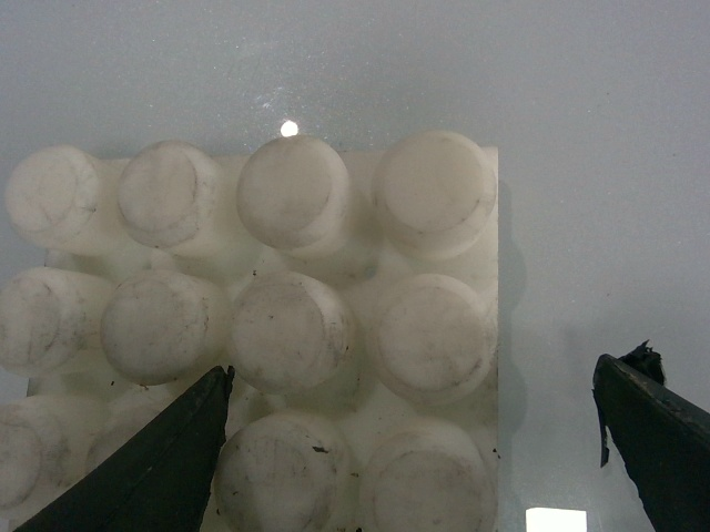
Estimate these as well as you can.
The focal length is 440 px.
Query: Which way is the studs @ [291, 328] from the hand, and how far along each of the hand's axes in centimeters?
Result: Approximately 2.1 centimetres to the left, 1.3 centimetres up and 0.1 centimetres back.
